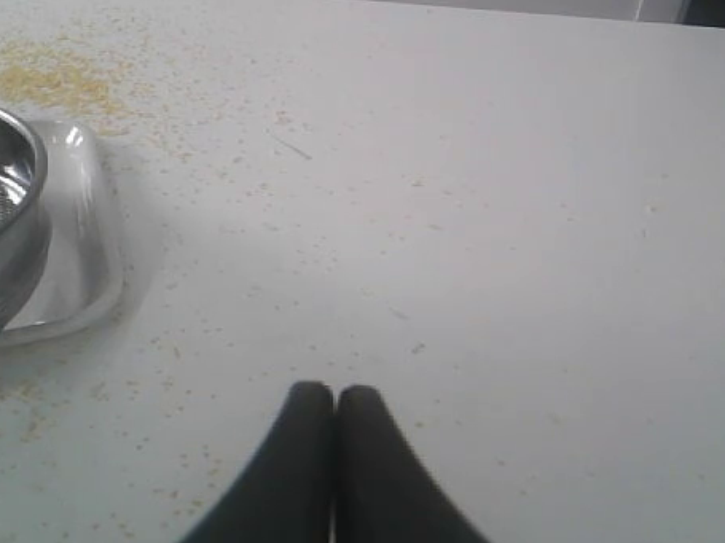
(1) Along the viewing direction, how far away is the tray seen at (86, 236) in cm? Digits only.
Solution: 40.4
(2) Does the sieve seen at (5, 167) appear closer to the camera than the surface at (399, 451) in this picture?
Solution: no
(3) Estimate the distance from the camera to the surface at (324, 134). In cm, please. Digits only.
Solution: 50.4
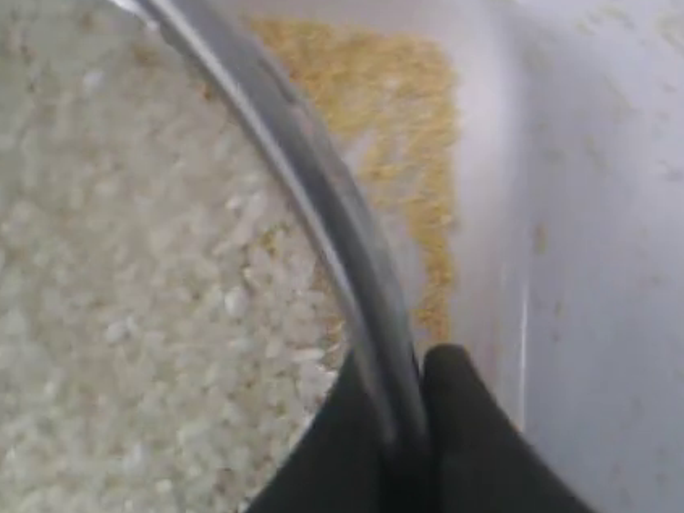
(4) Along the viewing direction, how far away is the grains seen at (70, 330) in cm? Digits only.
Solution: 13.7
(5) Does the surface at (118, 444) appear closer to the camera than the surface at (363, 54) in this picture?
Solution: yes
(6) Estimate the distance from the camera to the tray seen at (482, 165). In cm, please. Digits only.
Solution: 17.9
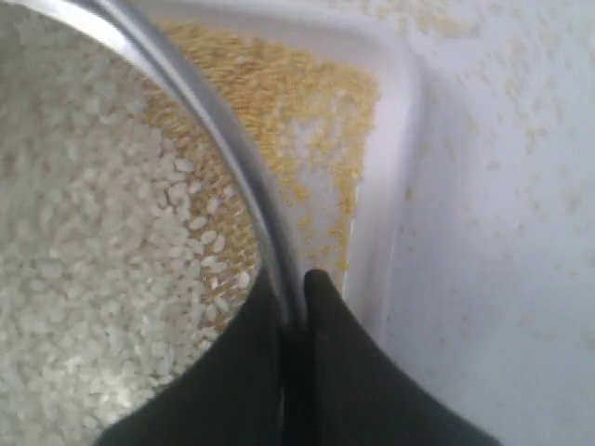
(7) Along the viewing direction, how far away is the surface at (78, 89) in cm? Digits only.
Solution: 13.1
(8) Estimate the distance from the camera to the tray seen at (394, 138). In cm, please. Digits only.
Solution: 17.8
